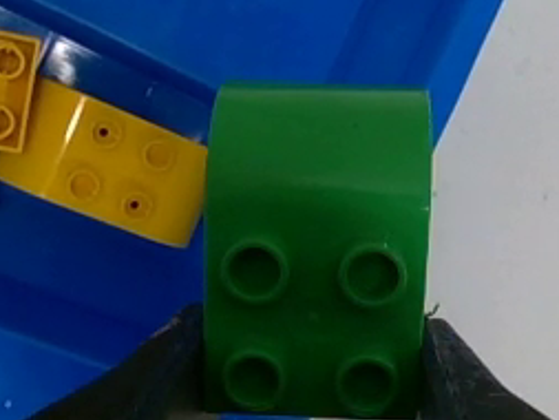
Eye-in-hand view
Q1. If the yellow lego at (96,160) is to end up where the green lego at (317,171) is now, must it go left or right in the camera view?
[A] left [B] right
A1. [B] right

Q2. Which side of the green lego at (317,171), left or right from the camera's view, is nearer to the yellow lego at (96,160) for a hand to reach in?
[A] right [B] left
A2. [B] left

